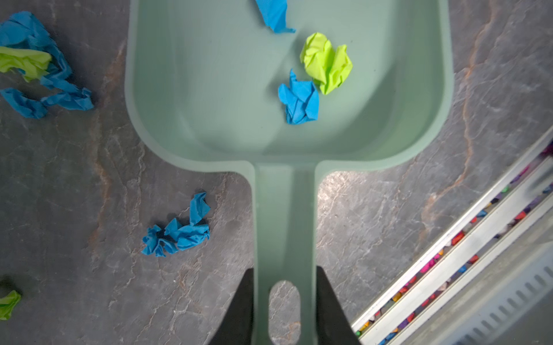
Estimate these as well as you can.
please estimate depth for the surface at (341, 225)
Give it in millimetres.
178
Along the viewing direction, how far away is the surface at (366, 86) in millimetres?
116
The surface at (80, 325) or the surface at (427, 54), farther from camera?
surface at (80, 325)
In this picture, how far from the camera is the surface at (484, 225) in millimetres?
185
